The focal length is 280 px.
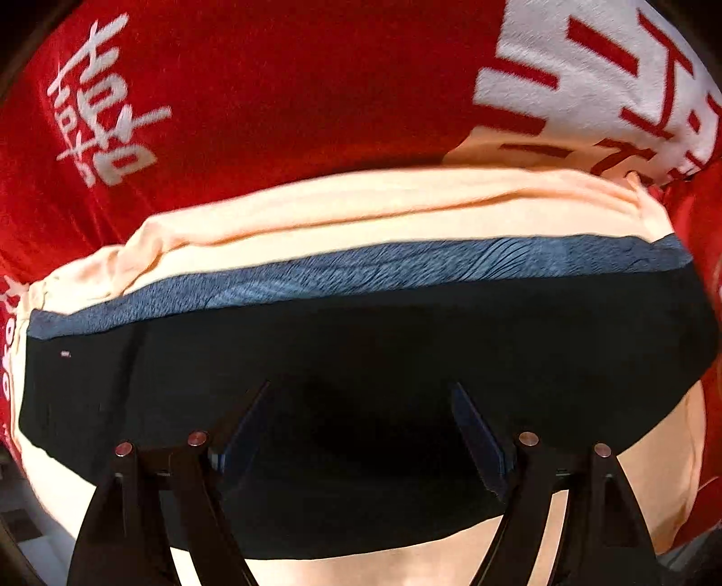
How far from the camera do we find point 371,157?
15.6cm

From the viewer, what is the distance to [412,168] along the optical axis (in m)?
0.165

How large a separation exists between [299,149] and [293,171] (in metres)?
0.018

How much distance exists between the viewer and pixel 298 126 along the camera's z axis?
12.8 centimetres

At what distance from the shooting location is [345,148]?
0.485 ft

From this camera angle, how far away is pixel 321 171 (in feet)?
0.529

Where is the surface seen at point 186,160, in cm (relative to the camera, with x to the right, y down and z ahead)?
(-11.2, -9.0, 13.0)

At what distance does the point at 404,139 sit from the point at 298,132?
0.205ft

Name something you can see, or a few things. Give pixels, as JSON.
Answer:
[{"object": "black pants", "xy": [361, 352]}, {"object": "cream cloth", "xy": [361, 212]}]

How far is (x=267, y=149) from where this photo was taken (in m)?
0.139

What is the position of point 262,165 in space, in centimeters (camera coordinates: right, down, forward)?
(-6.5, -8.7, 14.9)

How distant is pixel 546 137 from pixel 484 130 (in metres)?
0.050

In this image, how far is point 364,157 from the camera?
0.511ft

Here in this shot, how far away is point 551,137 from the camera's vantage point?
0.133m

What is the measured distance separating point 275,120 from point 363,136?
5.1 centimetres
